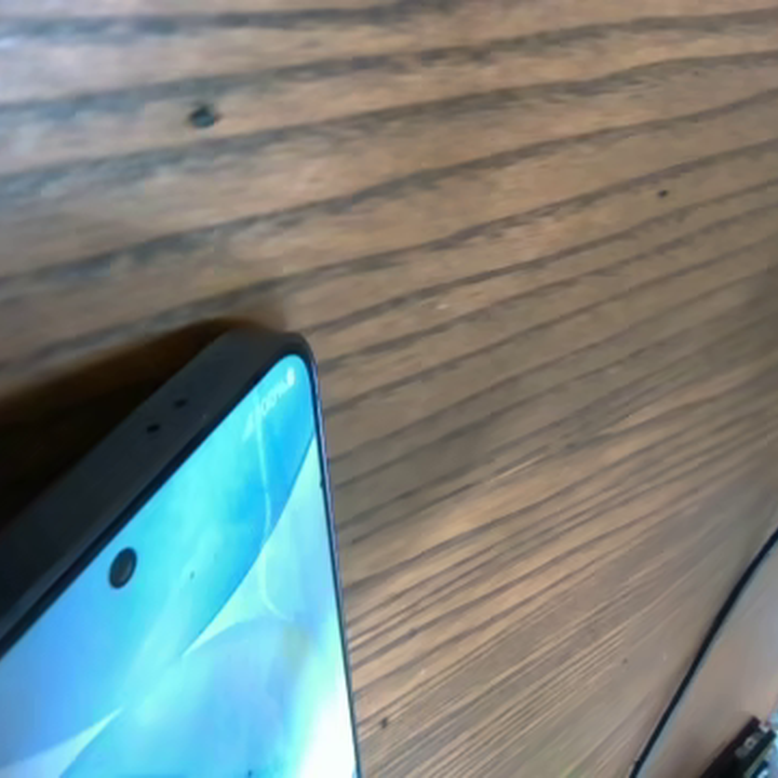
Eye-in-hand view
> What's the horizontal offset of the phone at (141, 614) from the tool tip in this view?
left 3.4 cm
